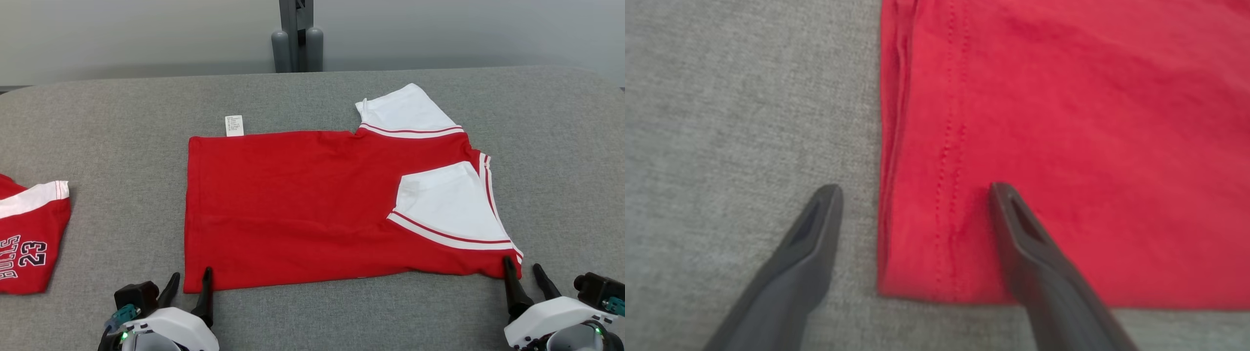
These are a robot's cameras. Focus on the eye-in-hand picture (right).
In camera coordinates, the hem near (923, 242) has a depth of 9.5 centimetres.
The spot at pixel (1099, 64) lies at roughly 14.6 centimetres from the camera.
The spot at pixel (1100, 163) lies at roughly 12.3 centimetres from the camera.
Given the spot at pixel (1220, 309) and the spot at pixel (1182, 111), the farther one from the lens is the spot at pixel (1182, 111).
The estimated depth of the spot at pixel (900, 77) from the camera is 11.7 centimetres.
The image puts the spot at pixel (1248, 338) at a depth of 11.8 centimetres.
